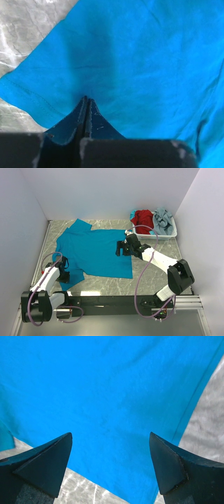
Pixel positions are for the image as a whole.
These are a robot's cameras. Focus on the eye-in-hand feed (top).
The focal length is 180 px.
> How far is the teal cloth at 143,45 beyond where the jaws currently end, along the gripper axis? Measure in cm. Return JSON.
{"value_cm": 1.9}
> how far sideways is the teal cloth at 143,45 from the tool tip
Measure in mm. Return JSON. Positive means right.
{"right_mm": 39}
